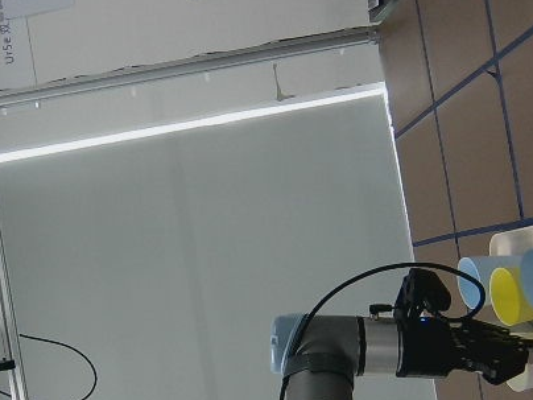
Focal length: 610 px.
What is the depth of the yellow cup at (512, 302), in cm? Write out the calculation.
Physical span ≈ 7.3 cm
Edge pixels: (497, 270), (521, 321)
Span in the image = √((521 − 497)² + (321 − 270)²) = 56 px
Depth = focal length × physical span ÷ span in the image = 610 × 7.3 ÷ 56 = 79.5 cm
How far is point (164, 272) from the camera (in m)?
2.48
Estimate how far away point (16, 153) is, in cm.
251.0
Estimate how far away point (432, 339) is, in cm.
70.4
